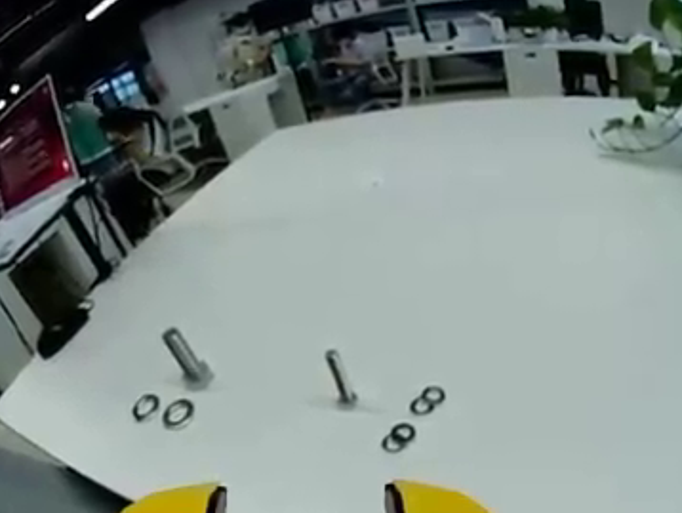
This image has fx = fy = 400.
Q1. Check: pixel (330, 391) nearer than 10 centimeters to camera?
A1. no

Q2. distance from camera to pixel (593, 187)?
A2. I'd say 53.9 centimeters.

Q3. At what distance from the camera does pixel (501, 231) appear?
A3. About 49.6 centimeters.

Q4. How much distance separates the camera from pixel (412, 315)?
A4. The depth is 40.4 centimeters.

Q5. From this vantage point, how far off is pixel (39, 88)?
A5. Looks like 62.2 centimeters.

Q6. Tell me the distance from the camera to pixel (195, 60).
A6. About 530.7 centimeters.

